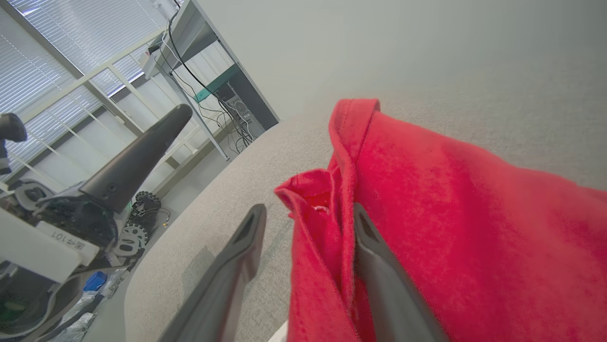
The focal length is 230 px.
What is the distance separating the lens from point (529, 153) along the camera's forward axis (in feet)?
0.501

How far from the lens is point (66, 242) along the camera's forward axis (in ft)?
0.386

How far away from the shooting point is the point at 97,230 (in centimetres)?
13.2

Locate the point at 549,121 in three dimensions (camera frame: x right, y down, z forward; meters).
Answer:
(0.179, -0.048, 0.161)

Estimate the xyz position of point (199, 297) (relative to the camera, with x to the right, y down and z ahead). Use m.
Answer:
(-0.028, 0.030, 0.064)

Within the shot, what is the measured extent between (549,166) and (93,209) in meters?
0.273

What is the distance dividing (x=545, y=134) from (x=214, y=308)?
0.225m

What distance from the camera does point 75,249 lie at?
120 millimetres

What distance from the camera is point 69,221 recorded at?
0.125m

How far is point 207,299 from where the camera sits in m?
0.064

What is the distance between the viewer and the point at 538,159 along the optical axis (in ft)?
0.478

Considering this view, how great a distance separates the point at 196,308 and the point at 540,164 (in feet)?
0.663

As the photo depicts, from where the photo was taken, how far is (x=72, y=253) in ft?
0.388

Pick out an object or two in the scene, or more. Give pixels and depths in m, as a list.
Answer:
- small white label (70, 243): 0.119 m
